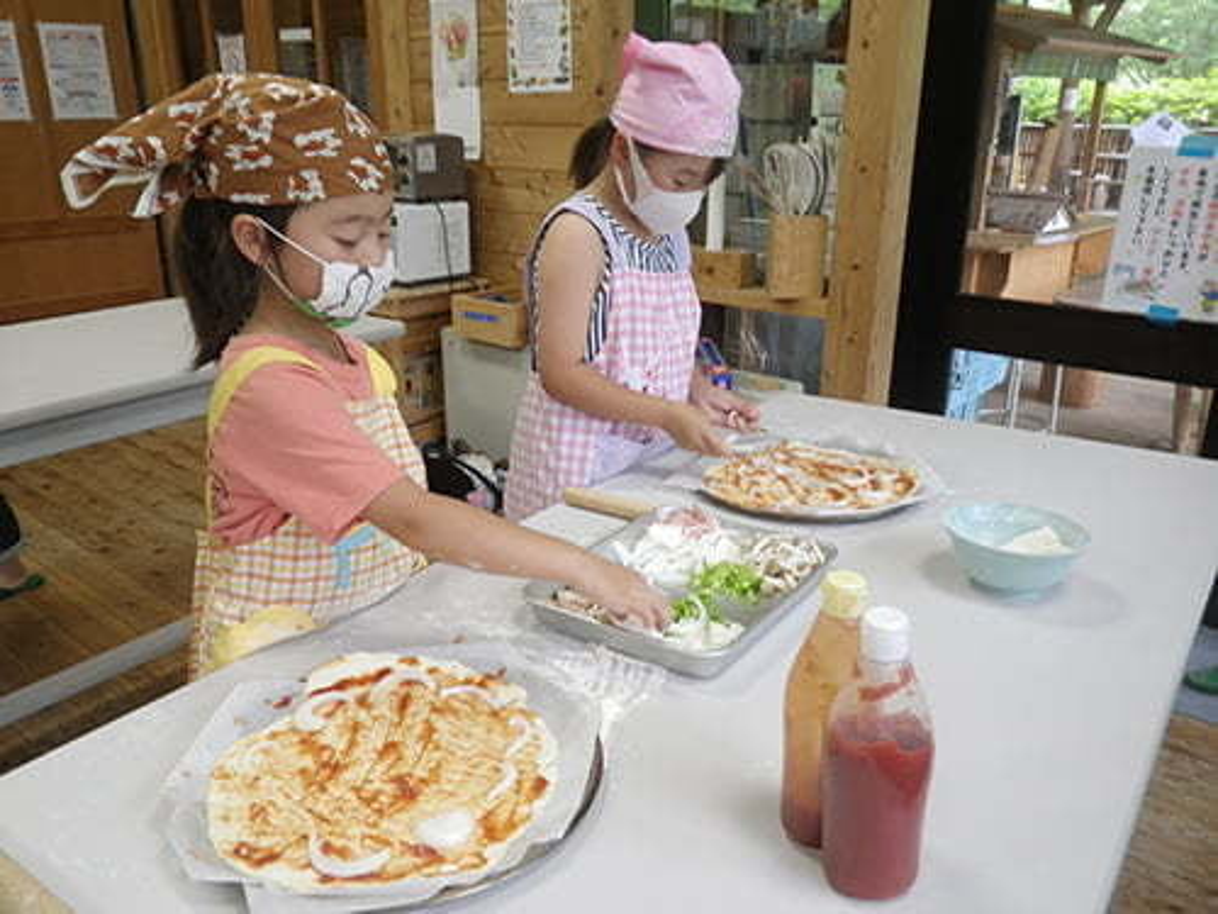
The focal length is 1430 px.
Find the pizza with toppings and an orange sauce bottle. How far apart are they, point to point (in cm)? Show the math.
Pizza with toppings: pixel (383, 778), depth ≈ 109.4 cm
Orange sauce bottle: pixel (817, 700), depth ≈ 101.1 cm
Difference in the image plane ≈ 32.8 cm
Depth difference = 109.4 - 101.1 = 8.3 cm
Total distance = sqrt(difference in the image plane^2 + depth difference^2) = sqrt(32.8^2 + 8.3^2) = 33.8 cm
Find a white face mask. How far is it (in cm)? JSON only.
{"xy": [339, 286], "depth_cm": 140.7}
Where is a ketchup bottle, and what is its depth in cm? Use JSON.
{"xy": [878, 766], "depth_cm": 94.5}
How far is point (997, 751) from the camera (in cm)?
113.4
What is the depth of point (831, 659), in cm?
99.1
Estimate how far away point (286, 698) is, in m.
1.176
